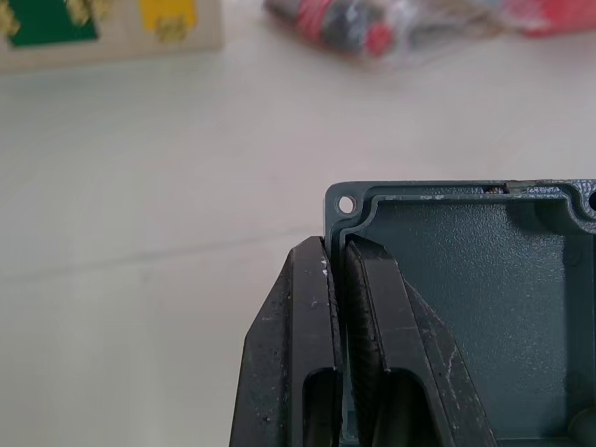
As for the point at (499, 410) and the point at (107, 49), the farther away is the point at (107, 49).
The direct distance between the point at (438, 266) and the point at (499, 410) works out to 0.041 m.
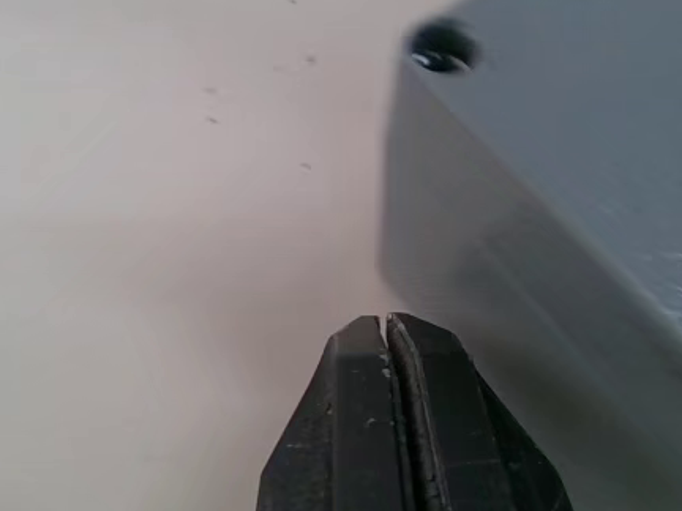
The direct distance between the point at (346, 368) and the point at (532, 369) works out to 0.023 m.
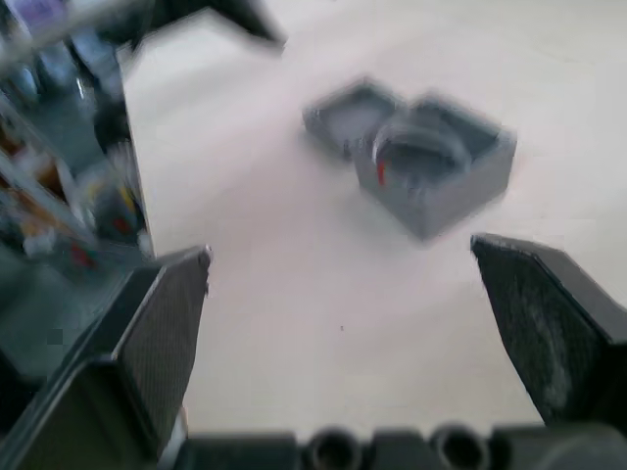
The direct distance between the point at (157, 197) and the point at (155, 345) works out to 0.290 m.
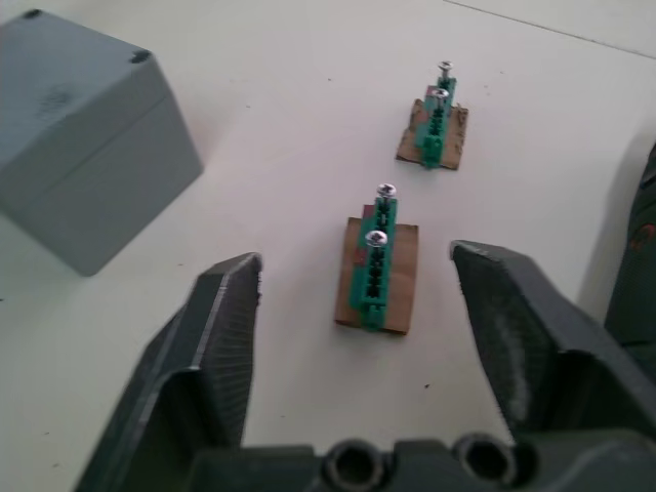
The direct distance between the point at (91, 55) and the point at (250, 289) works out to 0.102 m.
